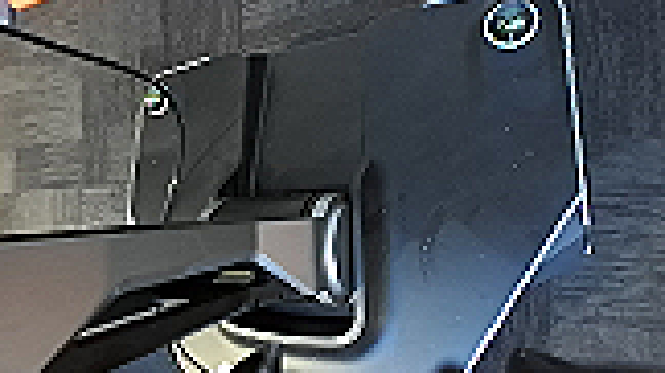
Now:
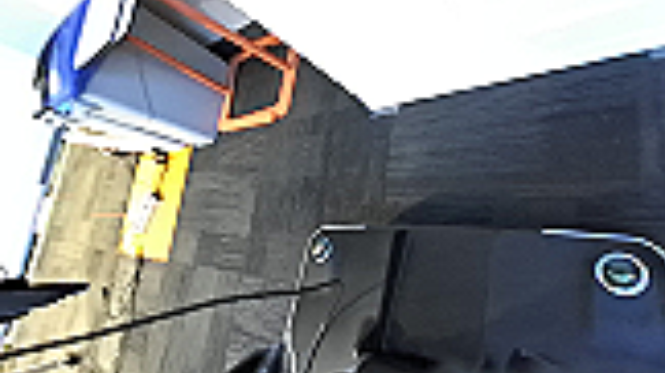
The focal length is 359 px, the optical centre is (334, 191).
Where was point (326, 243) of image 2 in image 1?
[164, 92]
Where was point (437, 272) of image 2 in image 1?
[306, 94]
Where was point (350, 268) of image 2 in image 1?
[197, 111]
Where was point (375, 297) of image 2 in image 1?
[233, 136]
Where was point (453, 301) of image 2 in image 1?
[328, 120]
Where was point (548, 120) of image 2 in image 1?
out of view
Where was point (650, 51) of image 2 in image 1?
out of view
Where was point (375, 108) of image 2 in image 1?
out of view
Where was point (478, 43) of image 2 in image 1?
out of view
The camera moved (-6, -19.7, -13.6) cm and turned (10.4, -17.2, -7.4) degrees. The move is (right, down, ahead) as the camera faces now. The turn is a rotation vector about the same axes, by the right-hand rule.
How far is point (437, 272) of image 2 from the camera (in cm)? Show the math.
In image 1: (306, 94)
Lens distortion: small
Corrected for the turn = (306, 94) rotated by (-10.4, 17.2, 7.4) degrees = (423, 164)
Parallax in y = 164 - 272 = -108 px
Pixels from centre = 164 - 191 = -27 px
Depth = (focal length * move down - pixels from centre * move ahead) / parallax = (359 * (-19.7) - (-27) * (-13.6)) / (-108) = (-7072.3 - 367.2) / (-108) = -7439.5 / (-108) = 68.9 cm
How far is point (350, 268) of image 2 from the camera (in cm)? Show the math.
In image 1: (197, 111)
Lens distortion: small
Corrected for the turn = (197, 111) rotated by (-10.4, 17.2, 7.4) degrees = (319, 172)
Parallax in y = 172 - 268 = -96 px
Pixels from centre = 172 - 191 = -19 px
Depth = (focal length * move down - pixels from centre * move ahead) / parallax = (359 * (-19.7) - (-19) * (-13.6)) / (-96) = (-7072.3 - 258.4) / (-96) = -7330.7 / (-96) = 76.4 cm
